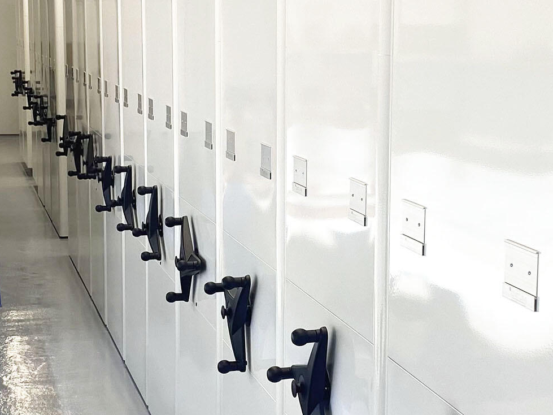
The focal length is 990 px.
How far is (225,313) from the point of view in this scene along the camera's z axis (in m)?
2.84

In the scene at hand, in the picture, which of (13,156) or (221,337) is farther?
(13,156)

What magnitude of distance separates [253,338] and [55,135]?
19.1 feet

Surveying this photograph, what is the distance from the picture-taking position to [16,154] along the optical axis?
13.7 metres

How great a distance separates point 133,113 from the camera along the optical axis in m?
4.56

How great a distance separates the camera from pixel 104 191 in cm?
515

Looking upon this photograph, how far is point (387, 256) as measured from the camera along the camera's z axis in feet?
6.14

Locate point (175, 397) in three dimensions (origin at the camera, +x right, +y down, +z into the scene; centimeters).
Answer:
(-41, 77, 401)

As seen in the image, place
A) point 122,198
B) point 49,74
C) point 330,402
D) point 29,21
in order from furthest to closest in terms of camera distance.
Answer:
point 29,21, point 49,74, point 122,198, point 330,402

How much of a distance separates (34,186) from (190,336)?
7696 millimetres

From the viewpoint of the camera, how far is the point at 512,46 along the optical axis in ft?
4.69

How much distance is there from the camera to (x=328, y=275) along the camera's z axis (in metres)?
2.17

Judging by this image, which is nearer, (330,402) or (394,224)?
(394,224)

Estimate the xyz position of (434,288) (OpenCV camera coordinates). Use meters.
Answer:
(0.26, 0.14, 1.69)

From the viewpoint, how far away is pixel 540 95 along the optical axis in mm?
1366

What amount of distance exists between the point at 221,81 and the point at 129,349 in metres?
2.43

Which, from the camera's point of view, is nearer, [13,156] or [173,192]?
[173,192]

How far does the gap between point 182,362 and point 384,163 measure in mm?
2186

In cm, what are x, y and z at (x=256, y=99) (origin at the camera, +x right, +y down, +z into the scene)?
(-6, -29, 266)

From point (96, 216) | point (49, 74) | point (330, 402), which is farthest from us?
point (49, 74)

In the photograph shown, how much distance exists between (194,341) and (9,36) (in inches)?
505

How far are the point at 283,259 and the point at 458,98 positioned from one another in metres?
1.00

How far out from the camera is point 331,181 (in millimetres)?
2112
